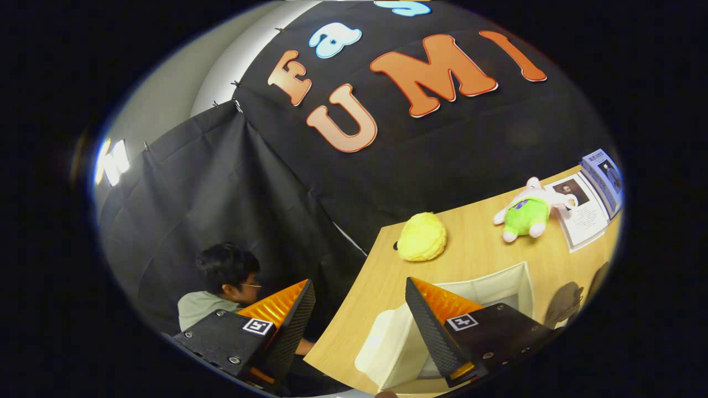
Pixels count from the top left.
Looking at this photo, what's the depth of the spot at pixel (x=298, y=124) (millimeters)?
approximately 808 mm

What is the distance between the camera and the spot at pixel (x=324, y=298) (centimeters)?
approximately 103.9 cm

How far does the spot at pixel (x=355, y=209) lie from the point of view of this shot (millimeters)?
approximately 1052 mm

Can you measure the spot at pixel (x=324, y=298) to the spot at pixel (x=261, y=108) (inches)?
approximately 55.1 in

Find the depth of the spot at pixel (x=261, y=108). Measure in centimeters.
approximately 78.4 cm

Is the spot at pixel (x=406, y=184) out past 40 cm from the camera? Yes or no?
yes

